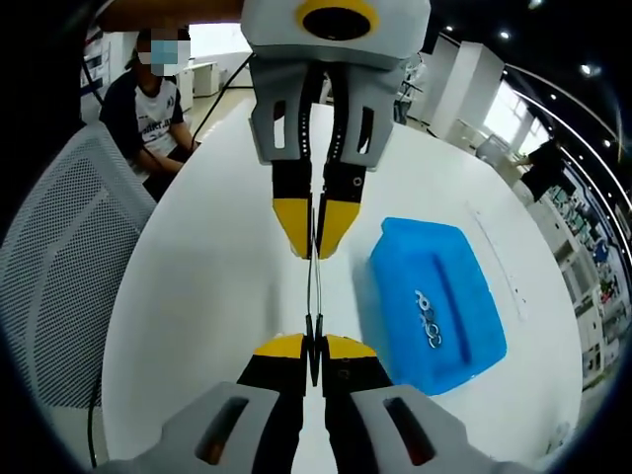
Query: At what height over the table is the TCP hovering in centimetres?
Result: 4.5 cm
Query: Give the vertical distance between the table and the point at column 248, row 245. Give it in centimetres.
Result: 0.0 cm
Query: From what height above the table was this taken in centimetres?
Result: 17.9 cm
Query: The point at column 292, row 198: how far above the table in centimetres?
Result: 10.1 cm
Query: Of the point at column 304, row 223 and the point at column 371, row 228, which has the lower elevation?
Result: the point at column 371, row 228
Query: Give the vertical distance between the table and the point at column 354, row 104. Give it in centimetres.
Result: 15.6 cm
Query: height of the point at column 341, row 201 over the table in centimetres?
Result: 10.5 cm
